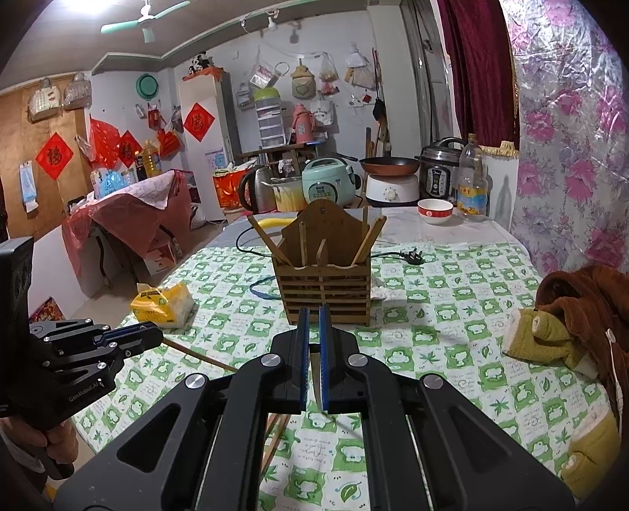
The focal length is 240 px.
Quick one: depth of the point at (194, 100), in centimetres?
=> roughly 195.7 cm
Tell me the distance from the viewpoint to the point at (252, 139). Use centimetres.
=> roughly 242.3 cm
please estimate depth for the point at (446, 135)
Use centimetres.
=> roughly 192.6 cm
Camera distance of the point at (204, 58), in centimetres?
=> roughly 178.2 cm
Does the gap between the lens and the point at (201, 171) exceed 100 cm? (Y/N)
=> Y
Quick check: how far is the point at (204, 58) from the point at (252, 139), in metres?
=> roughly 1.177 m
